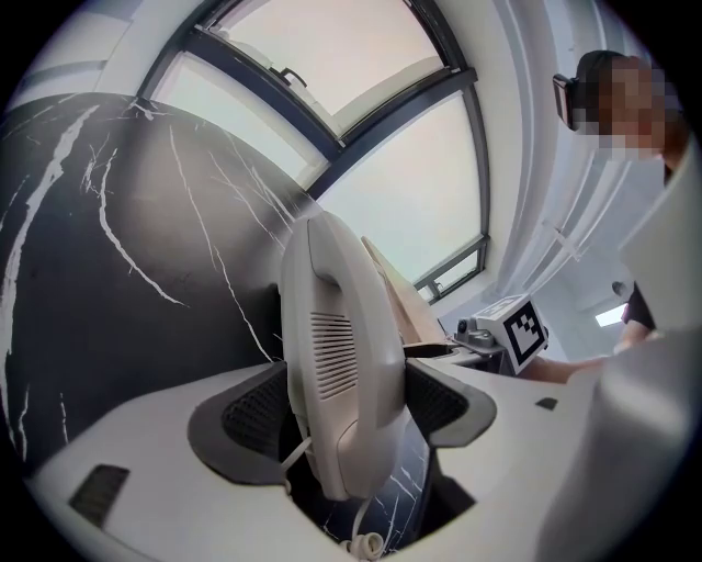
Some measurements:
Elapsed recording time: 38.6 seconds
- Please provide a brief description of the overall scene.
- A wide-angle view from a gripper shows a pale corded telephone between its dark jaws, beside a dark surface with white veins. Large dark-framed windows stand in the background. At the right, a person with a pixelated face is near another device bearing a black-and-white square marker.
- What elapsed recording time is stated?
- 38.6 seconds.
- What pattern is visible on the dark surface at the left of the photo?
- The dark surface has irregular white veins resembling those of marble.
- Estimate the real-world distance between the handset near (378, 368) and the spot at (453, 220).
- 1665 millimetres
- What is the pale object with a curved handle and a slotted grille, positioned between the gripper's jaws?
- A corded telephone.
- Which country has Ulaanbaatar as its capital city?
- Ulaanbaatar is the capital city of Mongolia.
